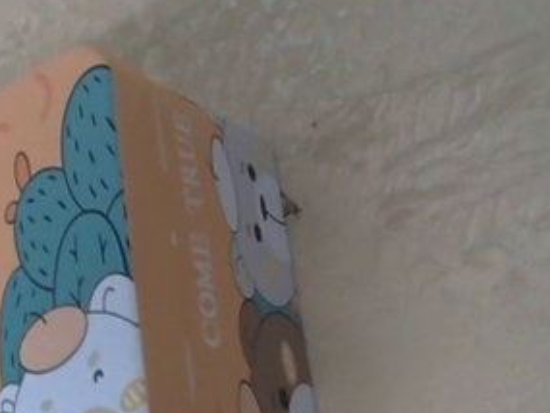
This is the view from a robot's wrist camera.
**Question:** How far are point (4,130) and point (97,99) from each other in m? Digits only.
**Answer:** 0.031

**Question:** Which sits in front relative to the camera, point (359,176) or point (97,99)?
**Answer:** point (97,99)

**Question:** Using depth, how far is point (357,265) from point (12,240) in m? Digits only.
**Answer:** 0.090

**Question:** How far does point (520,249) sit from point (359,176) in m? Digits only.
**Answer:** 0.047

